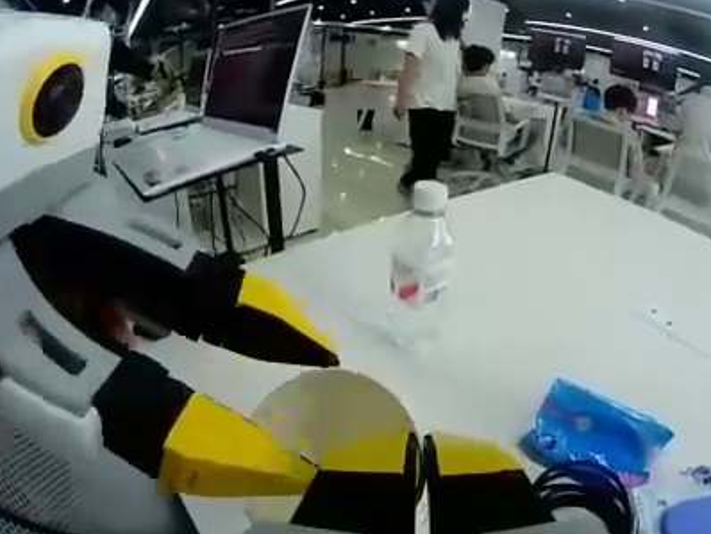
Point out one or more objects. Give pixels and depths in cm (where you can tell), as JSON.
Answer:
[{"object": "clear bottle", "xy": [418, 270]}, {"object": "laptop", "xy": [227, 91], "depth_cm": 70.6}, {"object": "cup", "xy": [329, 418], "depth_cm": 14.0}, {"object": "blue packet", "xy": [593, 431], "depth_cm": 26.2}, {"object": "coiled black cable", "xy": [585, 497]}]

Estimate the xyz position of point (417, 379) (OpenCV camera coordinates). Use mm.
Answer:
(60, 113, 363)

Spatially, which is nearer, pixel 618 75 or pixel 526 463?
pixel 526 463

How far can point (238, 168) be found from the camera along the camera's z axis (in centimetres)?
56.2

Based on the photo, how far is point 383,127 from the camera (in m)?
4.831

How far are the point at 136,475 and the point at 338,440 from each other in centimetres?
21.5

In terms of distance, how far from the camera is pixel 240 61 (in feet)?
2.190

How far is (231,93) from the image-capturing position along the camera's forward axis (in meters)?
0.697

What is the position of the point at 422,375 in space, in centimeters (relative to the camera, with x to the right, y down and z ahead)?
(6.6, 11.0, 36.6)

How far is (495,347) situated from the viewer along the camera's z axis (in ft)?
1.302

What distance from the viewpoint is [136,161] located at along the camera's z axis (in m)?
0.607

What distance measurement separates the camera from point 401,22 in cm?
502.6

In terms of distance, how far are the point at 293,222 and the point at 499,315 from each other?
6.101ft

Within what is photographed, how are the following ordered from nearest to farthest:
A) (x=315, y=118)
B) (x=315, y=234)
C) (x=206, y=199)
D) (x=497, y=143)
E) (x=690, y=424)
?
(x=690, y=424) < (x=315, y=118) < (x=206, y=199) < (x=315, y=234) < (x=497, y=143)

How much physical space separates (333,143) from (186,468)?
468.7 centimetres

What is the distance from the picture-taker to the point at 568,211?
763mm

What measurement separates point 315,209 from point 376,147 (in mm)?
2417

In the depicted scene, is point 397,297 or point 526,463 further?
point 397,297
